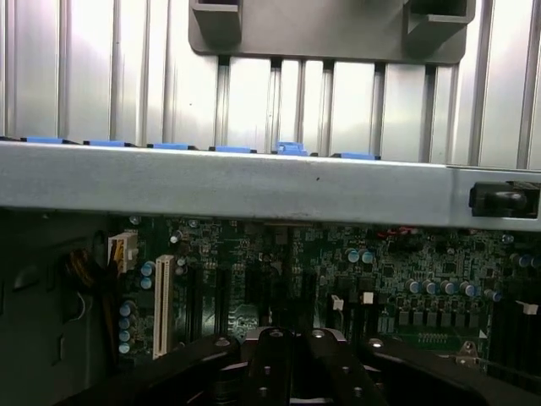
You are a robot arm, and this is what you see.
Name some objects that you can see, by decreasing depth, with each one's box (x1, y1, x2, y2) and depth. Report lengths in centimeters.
- dark gray plastic bracket: [189, 0, 476, 64]; 24.8 cm
- blue capacitor: [405, 279, 420, 294]; 23.6 cm
- blue capacitor: [423, 280, 436, 294]; 23.6 cm
- green circuit board: [120, 217, 537, 365]; 23.6 cm
- blue capacitor: [361, 250, 374, 264]; 23.5 cm
- blue capacitor: [347, 249, 360, 263]; 23.5 cm
- blue capacitor: [118, 343, 130, 354]; 23.4 cm
- blue capacitor: [119, 300, 135, 317]; 23.3 cm
- blue capacitor: [119, 330, 131, 343]; 23.3 cm
- blue capacitor: [140, 261, 156, 277]; 23.2 cm
- blue capacitor: [140, 277, 152, 290]; 23.2 cm
- white expansion slot: [153, 255, 174, 359]; 22.9 cm
- gray metal bar: [0, 141, 541, 231]; 8.6 cm

